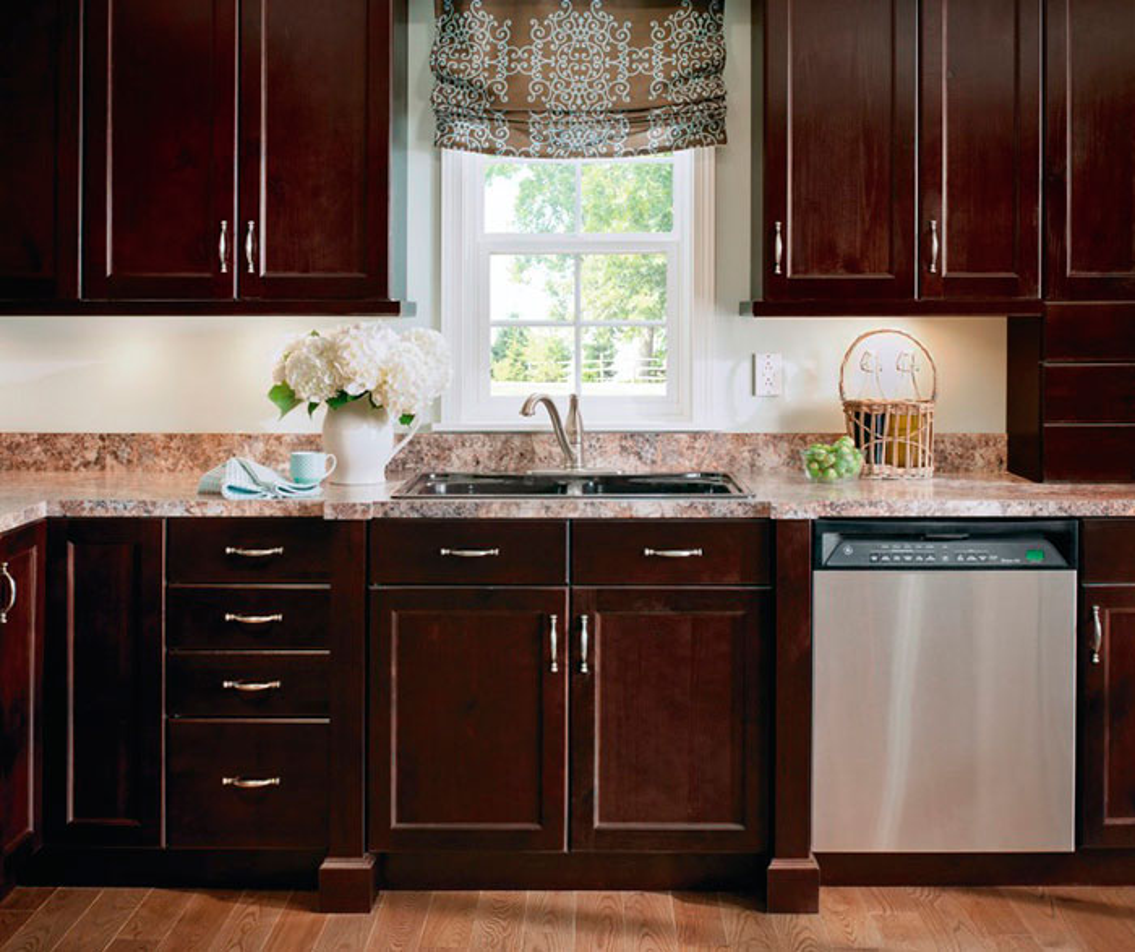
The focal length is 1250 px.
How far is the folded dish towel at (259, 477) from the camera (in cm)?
283.6
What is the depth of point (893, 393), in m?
3.22
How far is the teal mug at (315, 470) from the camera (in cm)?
289.6
